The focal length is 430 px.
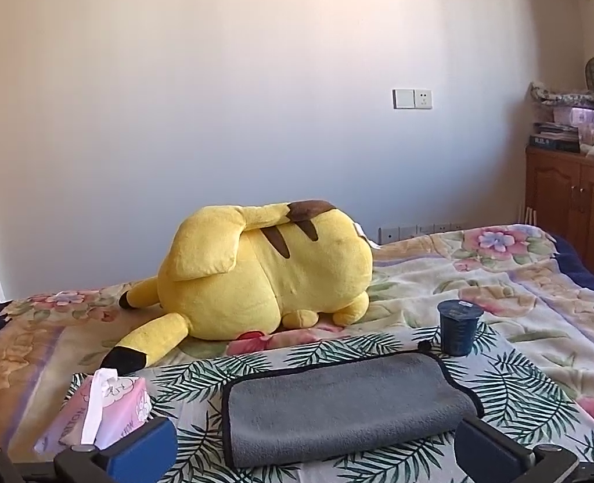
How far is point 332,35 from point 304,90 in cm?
26.4

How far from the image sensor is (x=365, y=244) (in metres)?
0.77

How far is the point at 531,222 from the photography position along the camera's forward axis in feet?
5.91

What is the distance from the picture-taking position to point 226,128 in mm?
1679

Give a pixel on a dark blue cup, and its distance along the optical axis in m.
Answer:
[457, 328], 0.577 m

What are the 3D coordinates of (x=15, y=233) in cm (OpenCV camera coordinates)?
(-126.3, -9.2, 165.0)

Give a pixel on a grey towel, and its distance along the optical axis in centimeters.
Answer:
[344,412], 46.9 centimeters

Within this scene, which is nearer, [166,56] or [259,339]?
[259,339]

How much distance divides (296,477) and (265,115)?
1500mm

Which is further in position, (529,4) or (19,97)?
(529,4)

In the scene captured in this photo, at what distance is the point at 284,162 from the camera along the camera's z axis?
5.719ft

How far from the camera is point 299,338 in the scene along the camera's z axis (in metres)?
0.71

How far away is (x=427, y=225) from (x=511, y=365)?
1.38 m

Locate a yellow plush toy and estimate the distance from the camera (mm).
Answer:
(269, 279), 740 mm

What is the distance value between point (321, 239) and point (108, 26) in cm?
142.0

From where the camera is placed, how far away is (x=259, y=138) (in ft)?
5.60

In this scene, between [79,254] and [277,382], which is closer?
[277,382]

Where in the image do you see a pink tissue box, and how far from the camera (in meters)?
[106,412], 0.428 meters

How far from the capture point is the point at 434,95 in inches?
68.12

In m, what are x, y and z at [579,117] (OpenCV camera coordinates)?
(1.174, -0.591, 1.510)

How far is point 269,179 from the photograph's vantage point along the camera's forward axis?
69.16 inches
